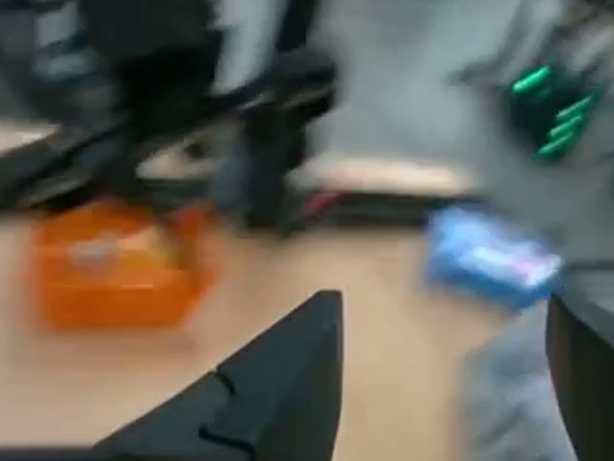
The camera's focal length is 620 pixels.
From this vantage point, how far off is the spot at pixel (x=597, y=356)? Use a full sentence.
The distance between the lens and the spot at pixel (x=597, y=356) is 8.1 centimetres.
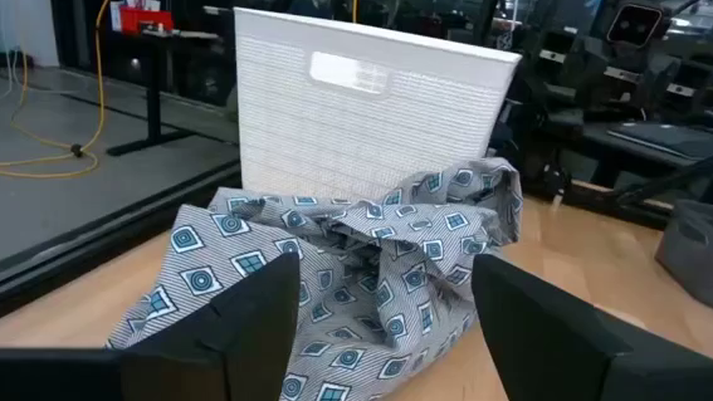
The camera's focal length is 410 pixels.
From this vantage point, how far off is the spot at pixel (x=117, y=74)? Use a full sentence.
The distance between the lens and the spot at pixel (x=117, y=74) is 332.3 centimetres.
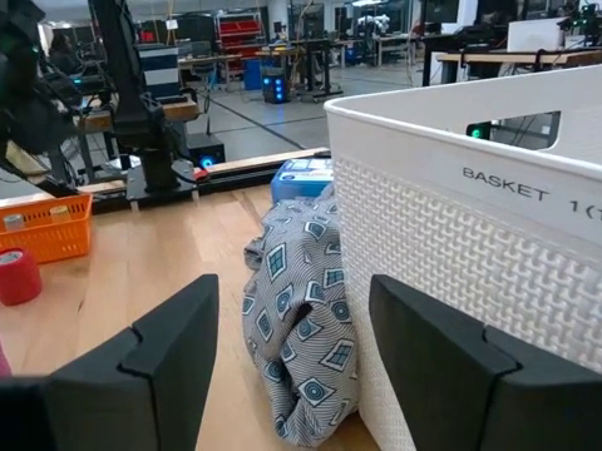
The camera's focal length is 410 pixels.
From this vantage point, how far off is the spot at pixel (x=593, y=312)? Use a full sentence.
The distance between the lens and the spot at pixel (x=593, y=312) is 11.0 centimetres.
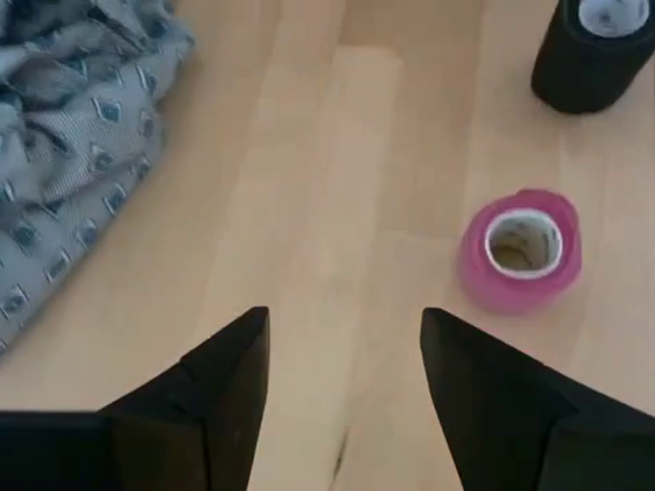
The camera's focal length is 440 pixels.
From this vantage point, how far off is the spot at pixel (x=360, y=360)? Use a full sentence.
The distance between the lens and the spot at pixel (x=360, y=360) is 23.8 centimetres.
